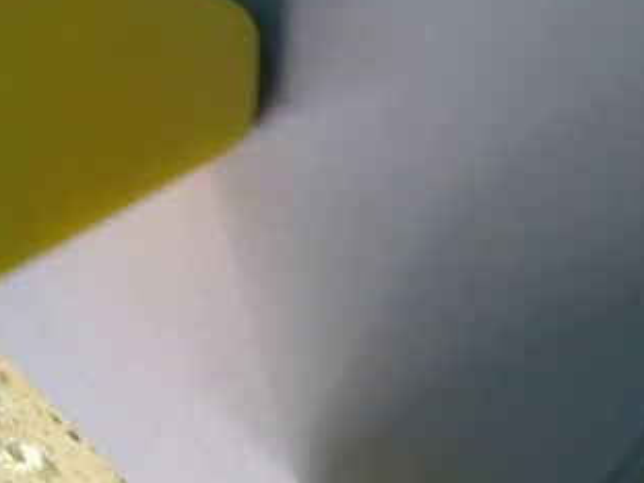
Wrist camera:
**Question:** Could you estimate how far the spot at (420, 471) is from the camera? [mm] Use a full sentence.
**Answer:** The distance from the camera to the spot at (420, 471) is 94 millimetres.

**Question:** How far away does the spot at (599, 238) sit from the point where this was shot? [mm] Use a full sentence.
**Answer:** The range from the camera to the spot at (599, 238) is 77 millimetres.

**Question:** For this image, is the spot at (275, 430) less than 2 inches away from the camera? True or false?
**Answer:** false

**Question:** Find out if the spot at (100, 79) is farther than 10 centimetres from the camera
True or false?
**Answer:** false

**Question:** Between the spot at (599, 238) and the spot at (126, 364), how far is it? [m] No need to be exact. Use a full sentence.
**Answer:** The direct distance between the spot at (126, 364) and the spot at (599, 238) works out to 0.07 metres.

